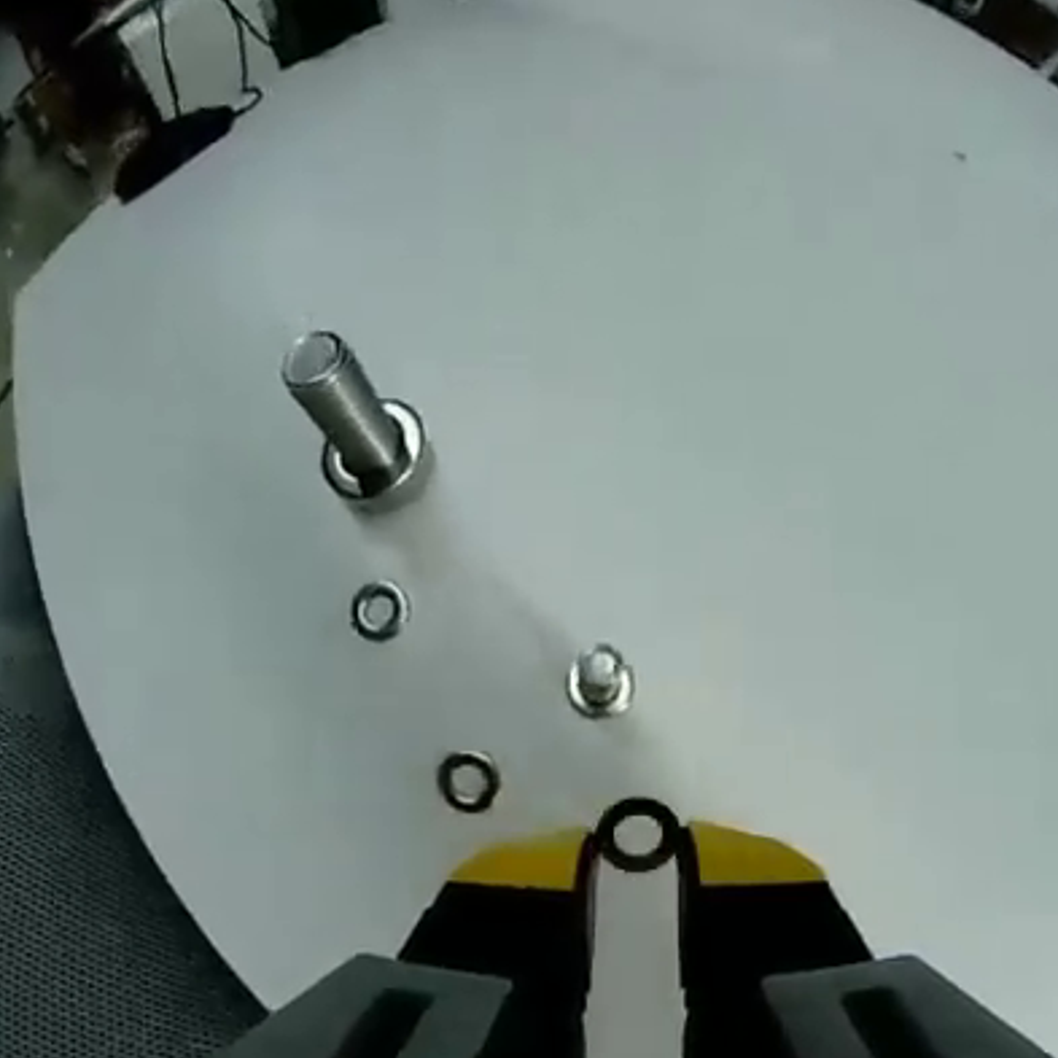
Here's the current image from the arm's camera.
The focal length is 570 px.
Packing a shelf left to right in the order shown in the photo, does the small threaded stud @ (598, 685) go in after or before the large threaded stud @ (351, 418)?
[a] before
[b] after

b

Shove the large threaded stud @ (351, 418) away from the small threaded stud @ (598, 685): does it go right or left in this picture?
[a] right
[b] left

b

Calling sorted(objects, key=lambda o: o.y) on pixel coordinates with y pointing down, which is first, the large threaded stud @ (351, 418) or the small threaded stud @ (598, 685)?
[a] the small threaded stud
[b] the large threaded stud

b

